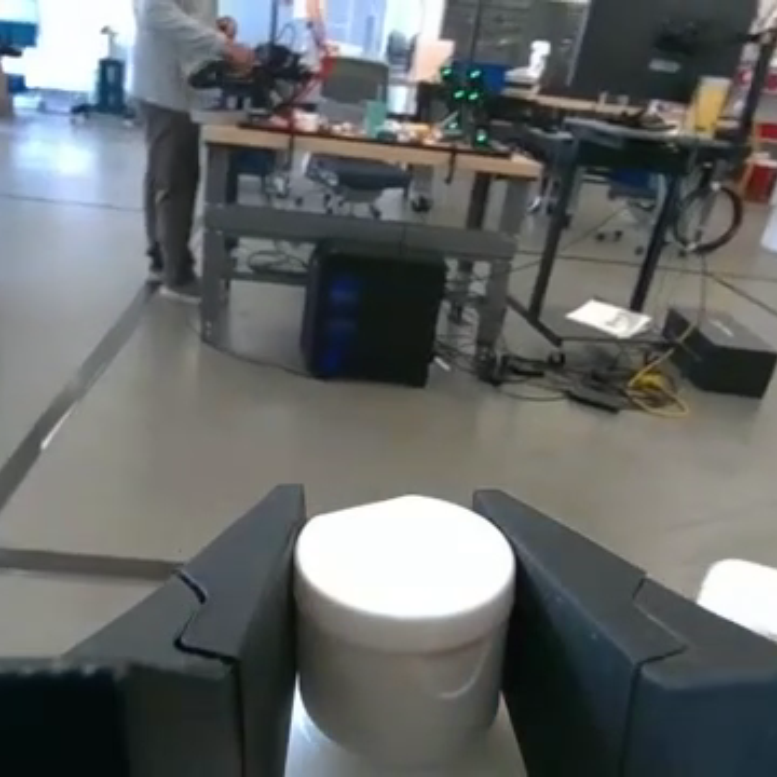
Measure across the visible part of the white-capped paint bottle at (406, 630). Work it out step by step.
Actual size ≈ 2.5 cm
Edge pixels: (296, 630), (506, 630)
Apparent size = 506 - 296 = 210 px
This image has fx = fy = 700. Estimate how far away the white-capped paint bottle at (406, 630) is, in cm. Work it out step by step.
Distance from the camera = focal length · actual size / apparent size = 700 · 2.5 / 210 = 8.3 cm
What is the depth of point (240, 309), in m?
3.090
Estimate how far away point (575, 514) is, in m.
2.008
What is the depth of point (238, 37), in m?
2.717
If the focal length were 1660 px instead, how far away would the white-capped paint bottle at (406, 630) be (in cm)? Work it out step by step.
Distance from the camera = focal length · actual size / apparent size = 1660 · 2.5 / 210 = 19.8 cm
